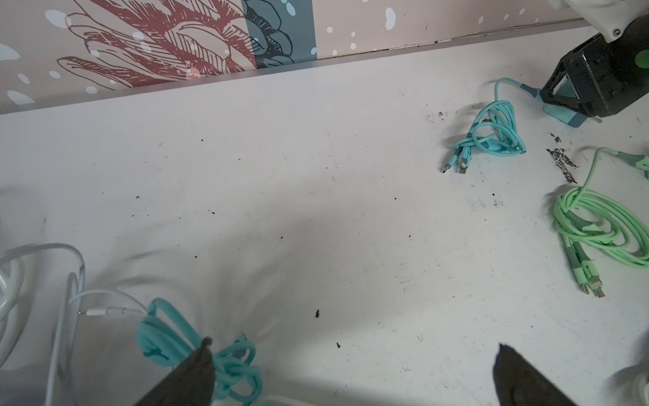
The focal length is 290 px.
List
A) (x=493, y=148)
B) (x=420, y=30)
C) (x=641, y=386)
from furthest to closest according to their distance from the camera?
(x=420, y=30)
(x=493, y=148)
(x=641, y=386)

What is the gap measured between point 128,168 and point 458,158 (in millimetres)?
346

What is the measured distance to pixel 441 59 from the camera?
39.3cm

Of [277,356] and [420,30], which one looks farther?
[420,30]

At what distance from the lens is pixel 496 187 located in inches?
11.48

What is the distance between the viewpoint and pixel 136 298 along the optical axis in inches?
9.86

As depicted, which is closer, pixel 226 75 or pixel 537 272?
pixel 537 272

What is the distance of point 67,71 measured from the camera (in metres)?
0.370

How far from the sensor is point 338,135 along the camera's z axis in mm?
329

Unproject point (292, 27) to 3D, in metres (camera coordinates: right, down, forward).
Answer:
(-0.041, -0.222, 0.387)

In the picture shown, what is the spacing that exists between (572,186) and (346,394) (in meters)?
0.305

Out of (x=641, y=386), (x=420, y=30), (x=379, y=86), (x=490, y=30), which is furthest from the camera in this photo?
(x=490, y=30)

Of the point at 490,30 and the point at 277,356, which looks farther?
the point at 490,30

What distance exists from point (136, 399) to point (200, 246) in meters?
0.109

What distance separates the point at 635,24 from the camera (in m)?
0.215

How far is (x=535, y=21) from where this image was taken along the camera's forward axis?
18.13 inches

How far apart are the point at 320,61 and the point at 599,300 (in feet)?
1.349

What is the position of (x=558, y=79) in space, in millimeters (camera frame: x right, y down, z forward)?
(265, -131, 296)

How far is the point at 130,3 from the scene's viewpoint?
0.332 meters

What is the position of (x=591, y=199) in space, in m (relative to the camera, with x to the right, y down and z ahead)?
(0.279, -0.004, 0.273)

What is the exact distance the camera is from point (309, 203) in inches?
11.35

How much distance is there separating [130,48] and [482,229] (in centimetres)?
44.7

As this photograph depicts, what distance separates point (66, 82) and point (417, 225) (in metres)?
0.449
